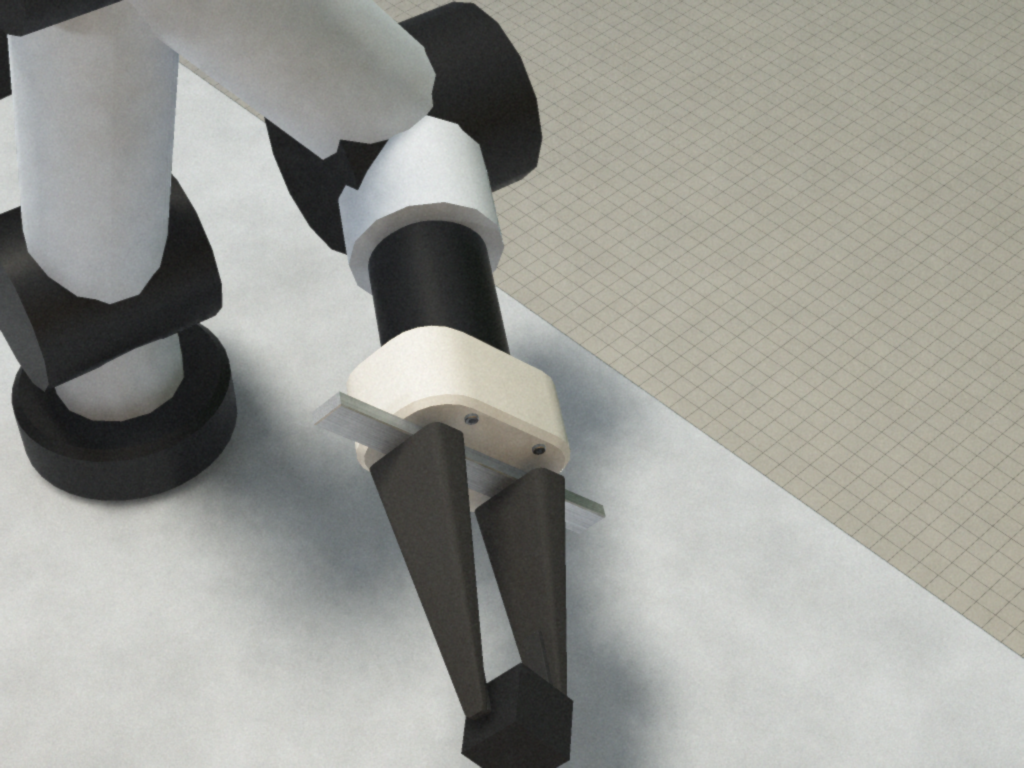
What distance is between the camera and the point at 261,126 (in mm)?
1021

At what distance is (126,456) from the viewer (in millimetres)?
796

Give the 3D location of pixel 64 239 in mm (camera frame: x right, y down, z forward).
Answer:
(-180, -58, 703)

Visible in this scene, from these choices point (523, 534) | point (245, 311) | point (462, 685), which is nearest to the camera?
point (462, 685)

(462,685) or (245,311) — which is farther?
(245,311)

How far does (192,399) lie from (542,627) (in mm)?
288

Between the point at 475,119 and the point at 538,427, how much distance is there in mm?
142

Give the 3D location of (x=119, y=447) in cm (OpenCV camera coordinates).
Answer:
(-17.8, 2.9, 79.6)

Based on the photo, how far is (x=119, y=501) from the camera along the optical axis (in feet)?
2.690

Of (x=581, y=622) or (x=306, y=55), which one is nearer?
(x=306, y=55)

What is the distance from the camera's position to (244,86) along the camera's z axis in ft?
2.050

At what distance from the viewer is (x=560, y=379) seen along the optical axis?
87.4cm

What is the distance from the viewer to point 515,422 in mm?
607

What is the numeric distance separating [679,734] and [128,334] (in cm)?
29.2

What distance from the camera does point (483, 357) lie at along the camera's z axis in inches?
24.08

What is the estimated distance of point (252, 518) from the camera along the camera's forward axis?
81.2cm

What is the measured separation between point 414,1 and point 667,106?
38.7cm
